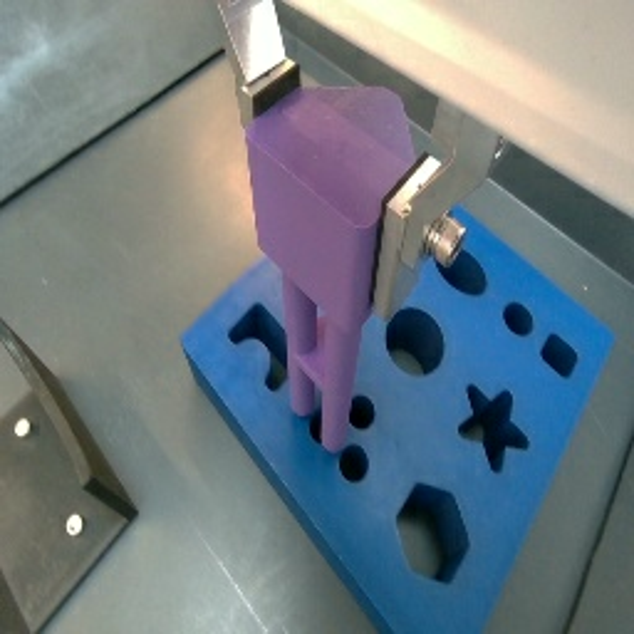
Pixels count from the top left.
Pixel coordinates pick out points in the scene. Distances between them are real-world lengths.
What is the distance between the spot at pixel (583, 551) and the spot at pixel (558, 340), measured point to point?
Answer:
The distance of the spot at pixel (583, 551) from the spot at pixel (558, 340) is about 11.4 cm.
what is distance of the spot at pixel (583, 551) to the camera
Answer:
Relative to the camera, the spot at pixel (583, 551) sits at a depth of 27.6 cm.
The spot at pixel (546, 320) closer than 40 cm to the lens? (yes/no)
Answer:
yes
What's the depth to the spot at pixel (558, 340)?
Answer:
The spot at pixel (558, 340) sits 29.0 cm from the camera.
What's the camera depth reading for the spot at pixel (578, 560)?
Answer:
Along the camera's viewing axis, the spot at pixel (578, 560) is 27.3 cm out.
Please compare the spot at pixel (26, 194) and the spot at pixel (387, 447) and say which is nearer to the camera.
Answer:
Between the spot at pixel (26, 194) and the spot at pixel (387, 447), the one more in the foreground is the spot at pixel (387, 447).
